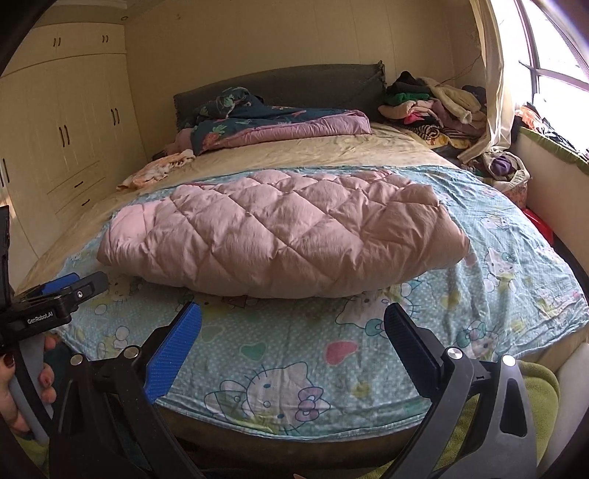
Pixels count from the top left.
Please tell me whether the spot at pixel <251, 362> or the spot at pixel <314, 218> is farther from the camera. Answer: The spot at pixel <314, 218>.
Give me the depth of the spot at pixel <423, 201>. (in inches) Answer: 9.6 inches.
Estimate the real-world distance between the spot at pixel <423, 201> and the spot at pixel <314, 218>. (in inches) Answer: 5.6 inches.
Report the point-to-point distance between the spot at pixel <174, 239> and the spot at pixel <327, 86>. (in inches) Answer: 83.3 inches.
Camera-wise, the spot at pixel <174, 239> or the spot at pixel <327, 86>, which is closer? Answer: The spot at pixel <174, 239>.
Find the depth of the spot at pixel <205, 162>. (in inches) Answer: 45.3 inches.
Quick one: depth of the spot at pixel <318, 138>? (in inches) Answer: 48.8 inches.
